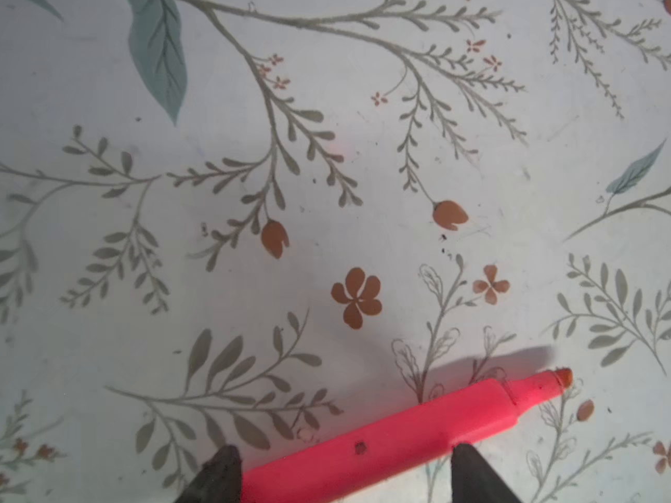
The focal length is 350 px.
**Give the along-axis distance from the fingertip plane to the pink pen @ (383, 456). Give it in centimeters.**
The remaining forward travel before the fingers are even with the pink pen @ (383, 456) is 0.6 cm.

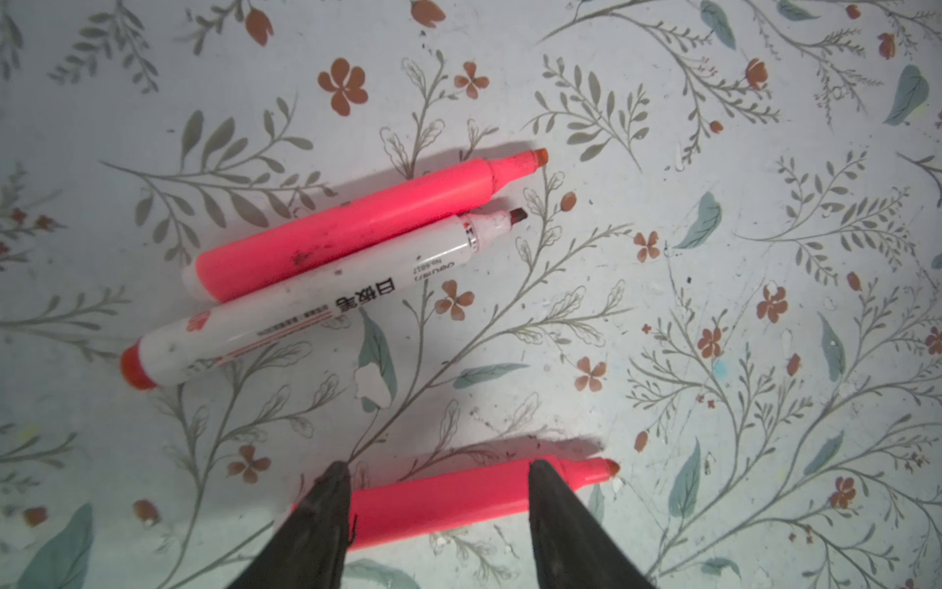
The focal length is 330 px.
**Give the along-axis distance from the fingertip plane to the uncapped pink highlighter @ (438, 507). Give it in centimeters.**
The remaining forward travel before the fingers are even with the uncapped pink highlighter @ (438, 507) is 0.7 cm.

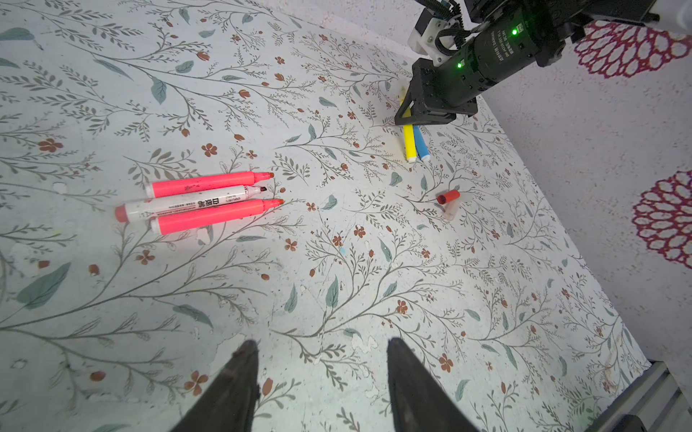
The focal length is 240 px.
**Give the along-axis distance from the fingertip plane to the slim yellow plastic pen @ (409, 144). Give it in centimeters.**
The remaining forward travel before the fingers are even with the slim yellow plastic pen @ (409, 144) is 35.4 cm.

